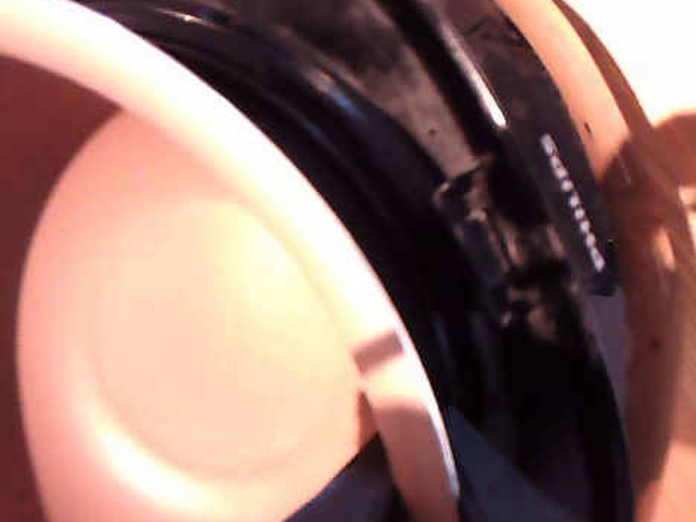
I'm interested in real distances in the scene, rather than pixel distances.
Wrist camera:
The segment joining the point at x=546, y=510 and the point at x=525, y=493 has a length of 0.6 cm.
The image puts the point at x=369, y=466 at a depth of 10.5 cm.
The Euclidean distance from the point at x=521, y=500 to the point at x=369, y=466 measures 2.5 cm.
